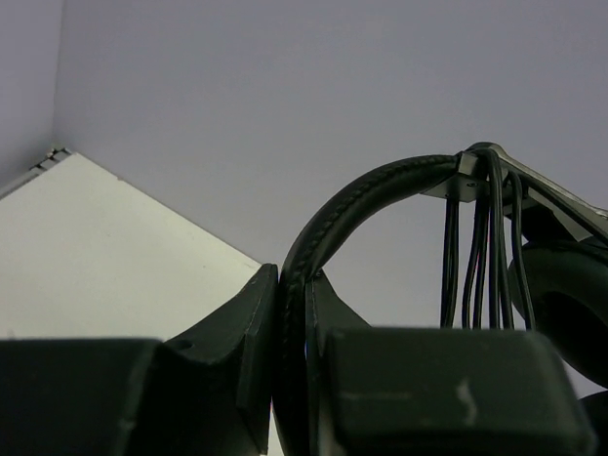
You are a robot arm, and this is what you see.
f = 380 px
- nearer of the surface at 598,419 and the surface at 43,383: the surface at 43,383
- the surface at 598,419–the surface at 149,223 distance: 661mm
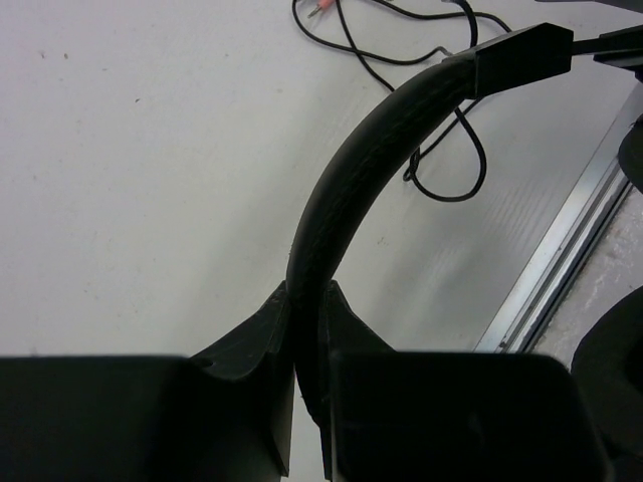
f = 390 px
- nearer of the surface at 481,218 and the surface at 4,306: the surface at 481,218
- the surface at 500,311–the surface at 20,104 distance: 514mm
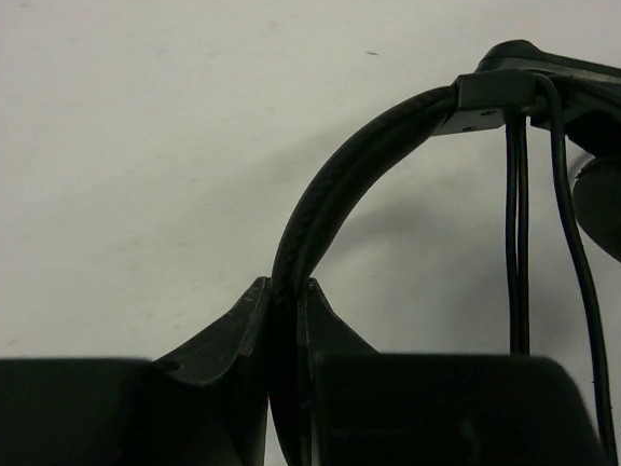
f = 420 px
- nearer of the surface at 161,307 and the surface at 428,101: the surface at 428,101
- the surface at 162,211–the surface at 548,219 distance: 233mm
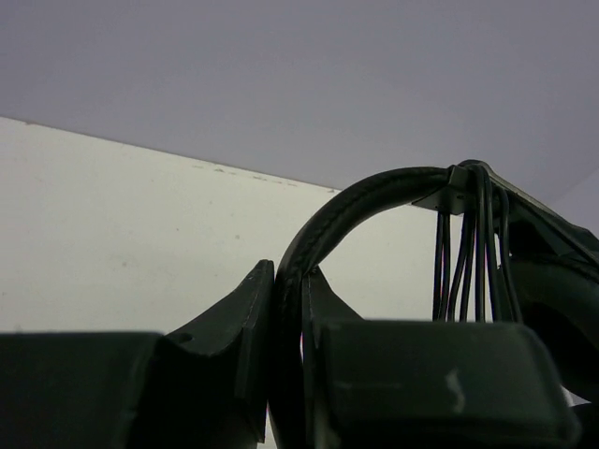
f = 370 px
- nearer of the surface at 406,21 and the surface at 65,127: the surface at 406,21
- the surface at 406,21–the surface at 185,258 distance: 473mm
